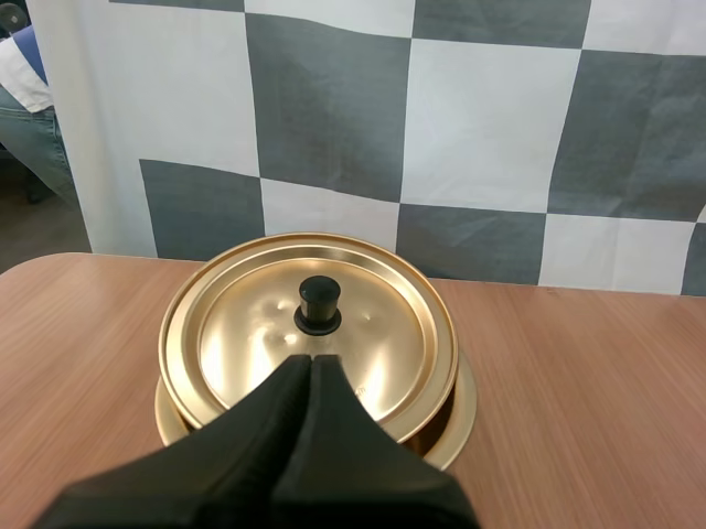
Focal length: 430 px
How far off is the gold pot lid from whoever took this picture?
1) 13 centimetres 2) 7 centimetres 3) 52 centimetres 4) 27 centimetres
4) 27 centimetres
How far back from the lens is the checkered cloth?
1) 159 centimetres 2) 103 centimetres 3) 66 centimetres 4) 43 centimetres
4) 43 centimetres
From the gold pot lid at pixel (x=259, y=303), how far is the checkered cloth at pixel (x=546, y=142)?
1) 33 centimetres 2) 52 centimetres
1) 33 centimetres
